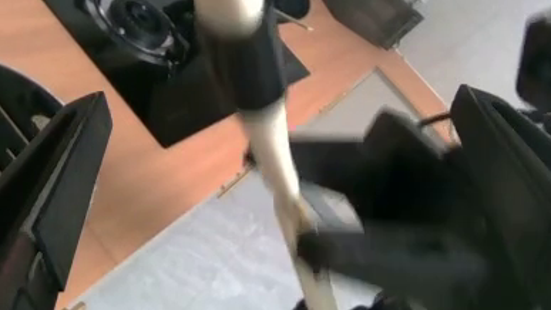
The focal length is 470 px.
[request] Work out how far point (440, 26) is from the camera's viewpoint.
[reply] 78.9 inches.
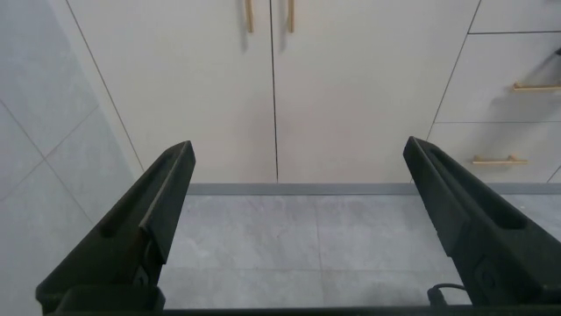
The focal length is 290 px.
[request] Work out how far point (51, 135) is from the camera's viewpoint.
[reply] 21.8 inches.
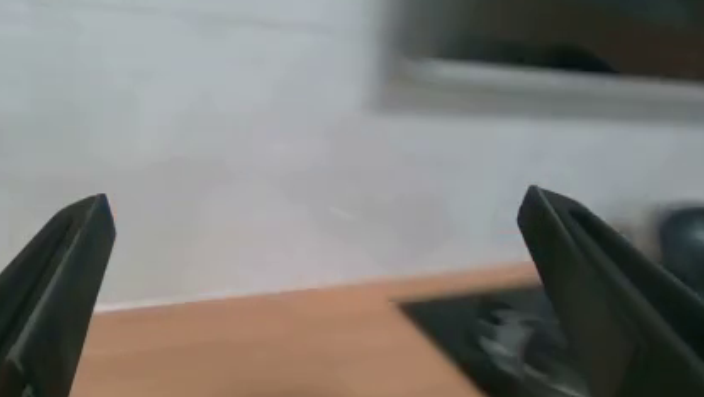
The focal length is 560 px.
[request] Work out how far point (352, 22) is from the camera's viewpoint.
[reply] 29.4 inches.
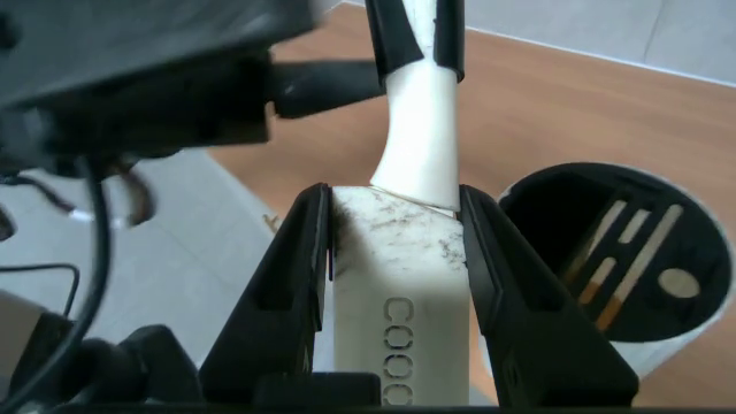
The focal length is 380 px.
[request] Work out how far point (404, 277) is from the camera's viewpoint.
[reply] 4.8 inches.
